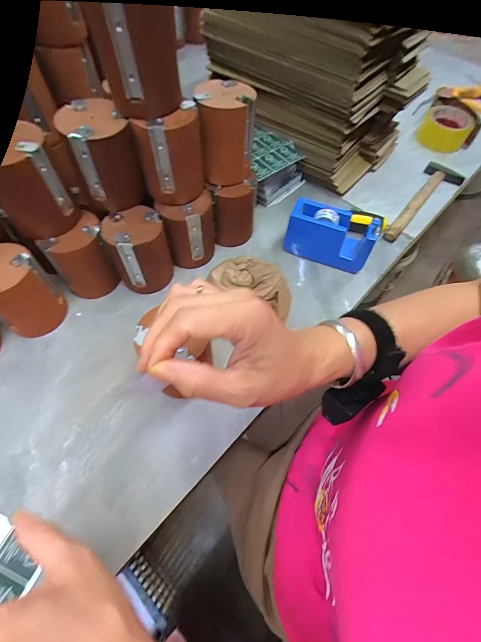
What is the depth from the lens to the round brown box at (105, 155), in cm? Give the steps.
Edge pixels: (80, 99), (128, 209)
Physical size across the line of sight: about 14.7 cm
Size in the image = sqrt((128 - 80)^2 + (209 - 99)^2) = 120 px
Focal length: about 310 px
Depth = focal length * physical size / size in the image = 310 * 14.7 / 120 = 38.0 cm
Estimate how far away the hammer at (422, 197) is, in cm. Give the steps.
Edge pixels: (383, 238), (460, 173)
Physical size across the line of sight: about 18.8 cm
Size in the image = sqrt((460 - 383)^2 + (238 - 173)^2) = 101 px
Depth = focal length * physical size / size in the image = 310 * 18.8 / 101 = 57.7 cm
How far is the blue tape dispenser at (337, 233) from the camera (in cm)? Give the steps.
Edge pixels: (288, 221), (374, 247)
Physical size across the line of sight: about 13.8 cm
Size in the image = sqrt((374 - 288)^2 + (247 - 221)^2) = 90 px
Depth = focal length * physical size / size in the image = 310 * 13.8 / 90 = 47.5 cm
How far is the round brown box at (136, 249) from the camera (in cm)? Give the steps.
Edge pixels: (125, 210), (153, 293)
Physical size across the line of sight: about 12.4 cm
Size in the image = sqrt((153 - 125)^2 + (293 - 210)^2) = 88 px
Depth = focal length * physical size / size in the image = 310 * 12.4 / 88 = 43.7 cm
